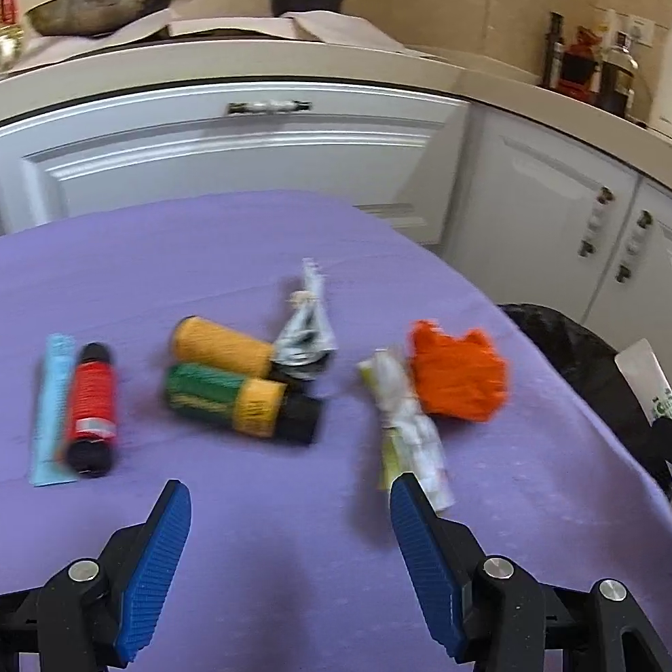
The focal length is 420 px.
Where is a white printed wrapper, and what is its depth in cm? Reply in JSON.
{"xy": [410, 430], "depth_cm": 16.0}
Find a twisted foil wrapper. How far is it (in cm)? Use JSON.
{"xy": [307, 329], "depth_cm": 19.8}
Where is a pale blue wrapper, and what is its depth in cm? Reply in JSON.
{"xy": [51, 414], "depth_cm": 16.8}
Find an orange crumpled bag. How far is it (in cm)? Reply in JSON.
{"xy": [459, 373], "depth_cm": 16.2}
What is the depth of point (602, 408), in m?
0.36
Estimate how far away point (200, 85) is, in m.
0.44
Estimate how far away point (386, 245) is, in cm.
31.2
